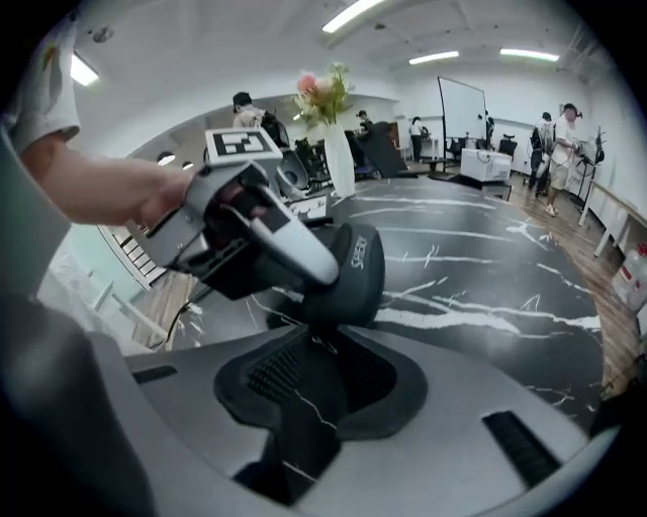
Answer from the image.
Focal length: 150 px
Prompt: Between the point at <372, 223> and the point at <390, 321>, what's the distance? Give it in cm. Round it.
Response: approx. 21 centimeters

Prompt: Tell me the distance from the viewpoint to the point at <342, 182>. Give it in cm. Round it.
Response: approx. 42 centimeters

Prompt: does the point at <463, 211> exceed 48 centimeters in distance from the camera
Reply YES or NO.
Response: NO

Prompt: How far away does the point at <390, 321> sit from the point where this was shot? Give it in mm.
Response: approx. 140 millimeters

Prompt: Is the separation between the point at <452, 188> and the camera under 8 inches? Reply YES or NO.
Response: NO

